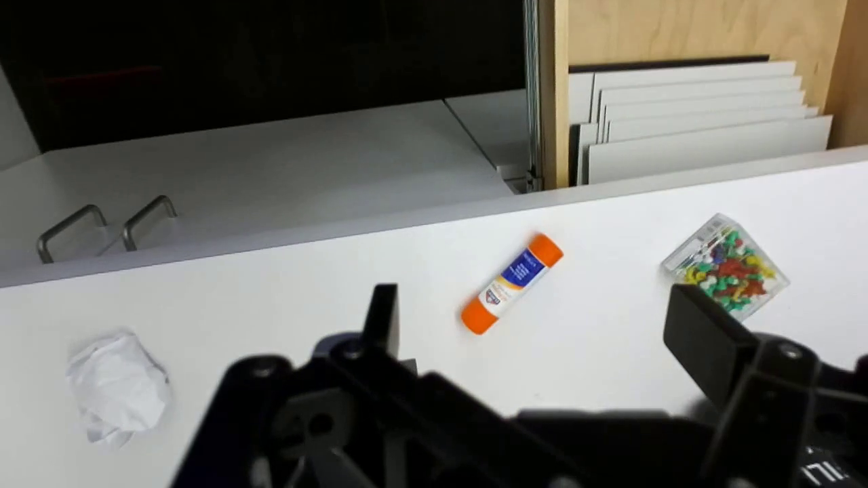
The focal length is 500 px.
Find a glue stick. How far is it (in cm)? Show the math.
Location: (538, 258)
Endpoints: (468, 327), (553, 242)
Apparent size = sqrt((553 - 468)**2 + (327 - 242)**2) = 120 px
Physical size ~ 10.2 cm
Distance = focal length * physical size / apparent size = 500 * 10.2 / 120 = 42.5 cm
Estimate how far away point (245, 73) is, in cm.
113.5
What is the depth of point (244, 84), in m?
1.145
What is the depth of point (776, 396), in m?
0.092
